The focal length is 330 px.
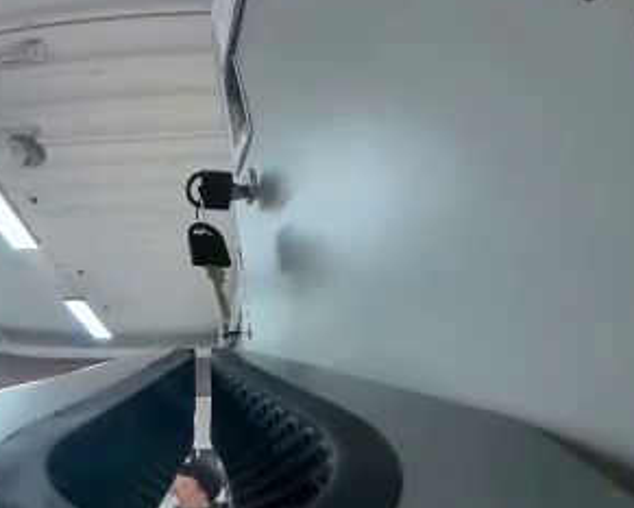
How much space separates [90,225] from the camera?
1952mm

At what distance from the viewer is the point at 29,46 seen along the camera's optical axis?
33.84 inches

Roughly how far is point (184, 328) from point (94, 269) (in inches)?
62.94

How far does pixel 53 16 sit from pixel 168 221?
1.48 metres

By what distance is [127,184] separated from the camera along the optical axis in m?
1.71

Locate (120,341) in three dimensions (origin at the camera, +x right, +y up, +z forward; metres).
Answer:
(-2.509, -1.274, 3.896)

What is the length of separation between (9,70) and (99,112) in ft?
1.61

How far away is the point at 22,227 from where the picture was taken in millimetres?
1429

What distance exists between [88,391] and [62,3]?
152.7cm

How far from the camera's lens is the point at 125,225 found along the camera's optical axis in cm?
203.4

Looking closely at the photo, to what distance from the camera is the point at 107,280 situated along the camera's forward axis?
8.605 feet

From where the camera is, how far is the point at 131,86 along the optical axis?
120.2 cm

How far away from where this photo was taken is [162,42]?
1.08 m

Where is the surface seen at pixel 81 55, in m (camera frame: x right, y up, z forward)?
(-0.971, 0.842, 0.994)

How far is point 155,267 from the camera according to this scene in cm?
256.1

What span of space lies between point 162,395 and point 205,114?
63.74 inches

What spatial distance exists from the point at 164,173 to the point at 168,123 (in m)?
0.37

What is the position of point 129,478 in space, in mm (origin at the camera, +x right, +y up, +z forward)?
(-43, -61, 70)
